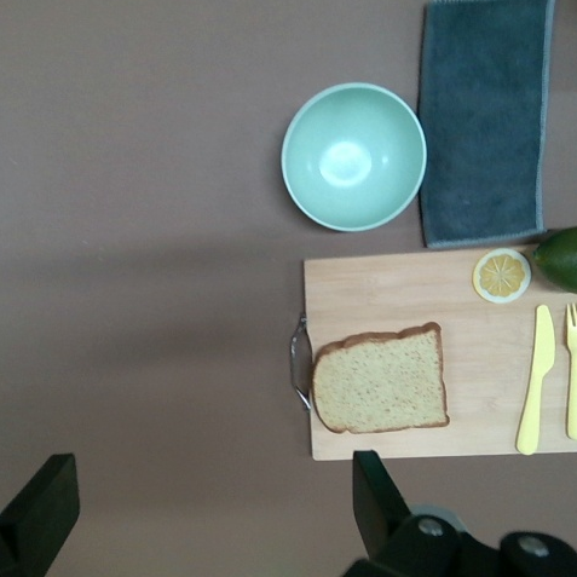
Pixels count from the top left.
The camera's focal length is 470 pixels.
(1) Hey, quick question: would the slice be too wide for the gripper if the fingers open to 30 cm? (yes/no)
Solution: no
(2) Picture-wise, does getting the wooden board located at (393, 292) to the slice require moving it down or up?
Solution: down
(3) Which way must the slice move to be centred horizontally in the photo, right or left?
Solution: left
